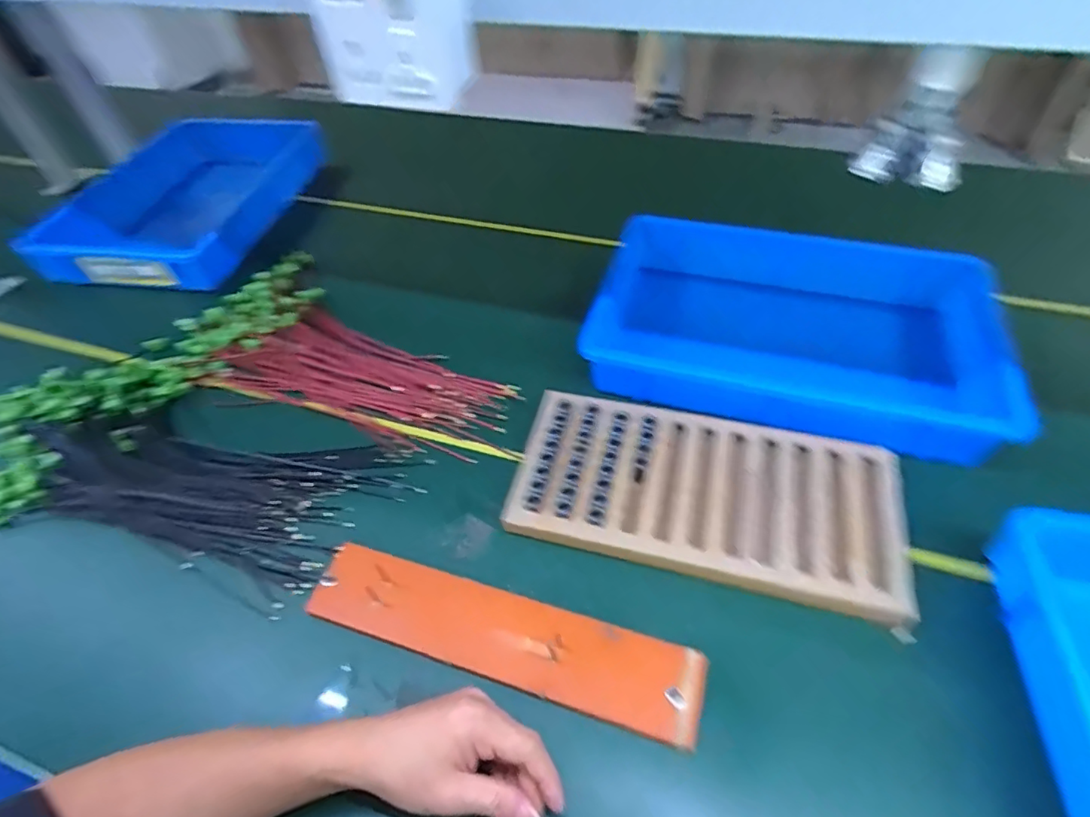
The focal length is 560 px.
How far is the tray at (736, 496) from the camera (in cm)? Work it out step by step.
Edge pixels: (523, 448), (907, 548)
Real span ≈ 39.6 cm
Span in the image = √((907 − 523)² + (548 − 448)²) = 397 px
Depth = focal length × real span / span in the image = 560 × 39.6 / 397 = 55.9 cm
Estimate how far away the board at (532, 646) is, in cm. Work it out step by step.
Edge pixels: (328, 568), (704, 704)
Real span ≈ 34.5 cm
Span in the image = √((704 − 328)² + (704 − 568)²) = 400 px
Depth = focal length × real span / span in the image = 560 × 34.5 / 400 = 48.3 cm
